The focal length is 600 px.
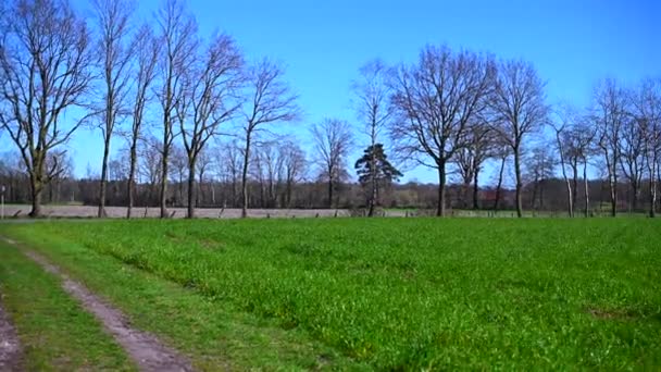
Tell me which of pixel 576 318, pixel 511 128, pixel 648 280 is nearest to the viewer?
pixel 576 318

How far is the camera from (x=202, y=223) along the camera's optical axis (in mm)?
41219

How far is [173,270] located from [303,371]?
983 centimetres

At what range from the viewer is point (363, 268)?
58.3ft

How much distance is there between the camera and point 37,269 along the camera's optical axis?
1647 cm

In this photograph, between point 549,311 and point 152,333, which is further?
point 549,311

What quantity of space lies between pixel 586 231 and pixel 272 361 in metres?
33.9

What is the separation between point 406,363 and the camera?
6.96m

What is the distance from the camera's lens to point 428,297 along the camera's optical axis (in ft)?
38.4

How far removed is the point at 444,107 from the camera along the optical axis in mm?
65688

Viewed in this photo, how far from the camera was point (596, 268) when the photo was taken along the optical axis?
1781cm

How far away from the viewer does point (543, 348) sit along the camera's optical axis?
7.73 metres

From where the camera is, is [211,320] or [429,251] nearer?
[211,320]

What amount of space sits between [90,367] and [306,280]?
7099 millimetres

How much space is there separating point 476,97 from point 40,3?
43.4 m

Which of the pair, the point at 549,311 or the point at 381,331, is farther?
the point at 549,311

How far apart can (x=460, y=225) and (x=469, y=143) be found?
25145mm

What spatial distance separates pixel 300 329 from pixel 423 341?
2.03 meters

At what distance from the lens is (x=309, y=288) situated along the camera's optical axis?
40.1ft

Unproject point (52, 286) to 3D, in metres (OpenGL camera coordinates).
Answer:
(-6.17, -2.24, -13.36)

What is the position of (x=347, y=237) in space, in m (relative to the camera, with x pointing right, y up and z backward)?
(0.81, -2.50, -29.06)

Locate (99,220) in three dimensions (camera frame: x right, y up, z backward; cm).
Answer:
(-1826, -271, -4750)

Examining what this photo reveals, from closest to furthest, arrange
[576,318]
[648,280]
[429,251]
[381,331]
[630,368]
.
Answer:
[630,368], [381,331], [576,318], [648,280], [429,251]
